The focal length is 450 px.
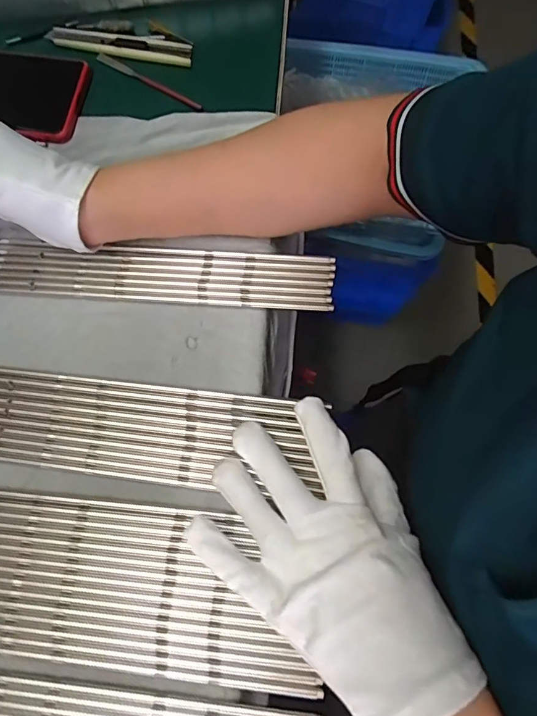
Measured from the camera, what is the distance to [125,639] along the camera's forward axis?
26.9 cm

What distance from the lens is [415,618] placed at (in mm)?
230

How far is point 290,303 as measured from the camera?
31.6 cm

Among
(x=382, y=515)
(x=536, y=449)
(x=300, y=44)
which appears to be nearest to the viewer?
(x=536, y=449)

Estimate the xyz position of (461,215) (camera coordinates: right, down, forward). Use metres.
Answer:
(0.105, -0.079, 0.253)

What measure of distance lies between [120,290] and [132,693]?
246mm

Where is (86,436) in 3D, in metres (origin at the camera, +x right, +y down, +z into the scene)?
(-0.120, 0.051, 0.293)

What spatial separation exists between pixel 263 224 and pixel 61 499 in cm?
22.4

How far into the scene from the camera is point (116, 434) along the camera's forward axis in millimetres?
294

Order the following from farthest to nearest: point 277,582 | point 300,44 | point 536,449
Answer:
point 300,44
point 277,582
point 536,449

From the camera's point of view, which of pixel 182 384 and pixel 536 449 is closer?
pixel 536 449

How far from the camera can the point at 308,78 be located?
73.5 centimetres

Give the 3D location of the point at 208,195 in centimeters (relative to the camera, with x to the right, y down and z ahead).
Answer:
(-3.9, -10.5, 28.4)

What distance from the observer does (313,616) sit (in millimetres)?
241

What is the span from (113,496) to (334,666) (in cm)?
15.3

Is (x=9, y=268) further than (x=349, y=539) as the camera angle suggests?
Yes

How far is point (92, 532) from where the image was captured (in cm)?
28.0

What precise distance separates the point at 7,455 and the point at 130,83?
30.3 centimetres

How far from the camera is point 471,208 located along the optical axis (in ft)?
0.81

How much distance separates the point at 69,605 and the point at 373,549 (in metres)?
0.18

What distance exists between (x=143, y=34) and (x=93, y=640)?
1.499 feet

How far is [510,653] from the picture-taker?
0.724 ft
